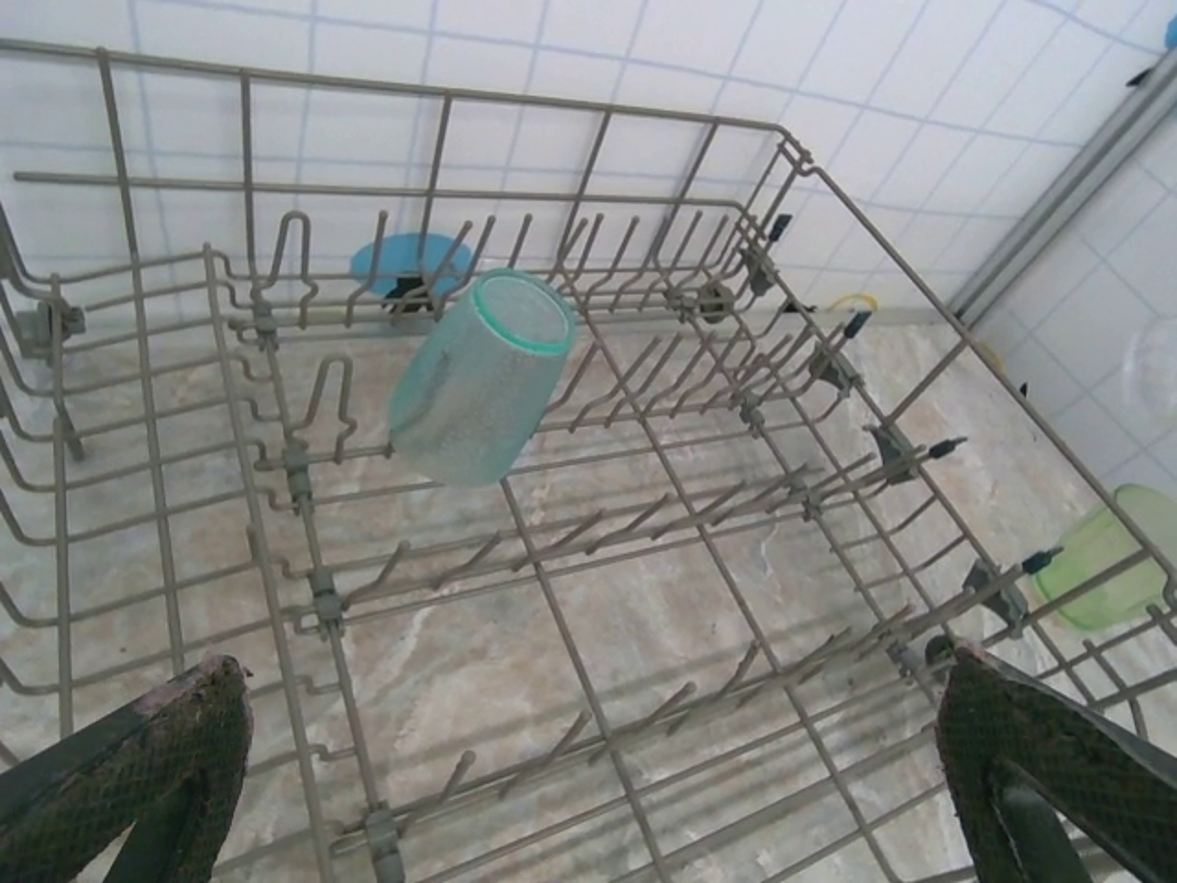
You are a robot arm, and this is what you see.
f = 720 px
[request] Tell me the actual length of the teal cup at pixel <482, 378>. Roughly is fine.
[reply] around 115 mm
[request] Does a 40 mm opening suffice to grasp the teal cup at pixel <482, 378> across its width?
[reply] no
